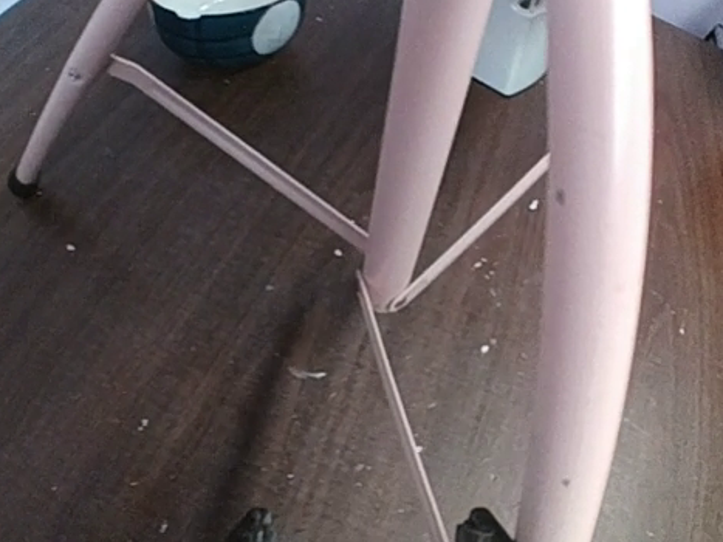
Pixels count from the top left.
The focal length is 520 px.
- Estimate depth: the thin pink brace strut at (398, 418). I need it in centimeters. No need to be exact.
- about 23 centimeters
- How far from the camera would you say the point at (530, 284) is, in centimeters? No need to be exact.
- about 27 centimeters
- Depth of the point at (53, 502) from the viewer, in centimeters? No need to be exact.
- about 19 centimeters
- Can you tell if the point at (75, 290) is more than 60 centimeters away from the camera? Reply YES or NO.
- NO
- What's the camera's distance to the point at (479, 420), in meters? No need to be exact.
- about 0.23 meters
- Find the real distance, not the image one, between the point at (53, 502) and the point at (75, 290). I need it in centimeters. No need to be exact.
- about 11 centimeters
